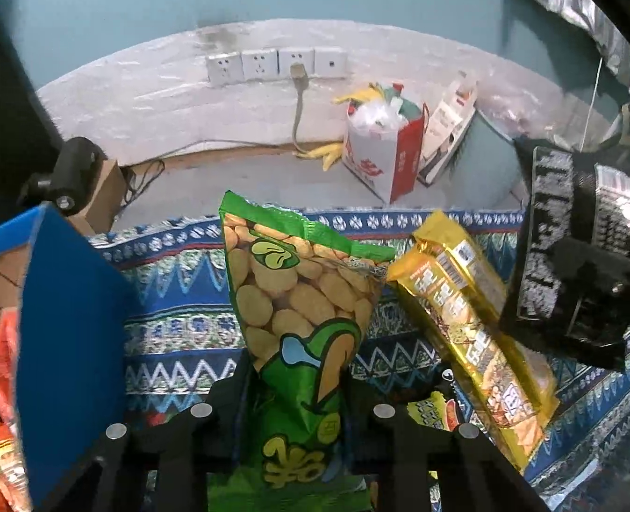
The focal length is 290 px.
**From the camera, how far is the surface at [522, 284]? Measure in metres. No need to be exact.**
0.12 metres

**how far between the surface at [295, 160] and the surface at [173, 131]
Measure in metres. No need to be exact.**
0.37 metres

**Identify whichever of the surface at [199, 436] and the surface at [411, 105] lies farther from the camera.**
the surface at [411, 105]

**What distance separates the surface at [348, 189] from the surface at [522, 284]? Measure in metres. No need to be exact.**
0.67 metres

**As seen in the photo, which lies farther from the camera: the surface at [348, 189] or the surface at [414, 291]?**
the surface at [348, 189]

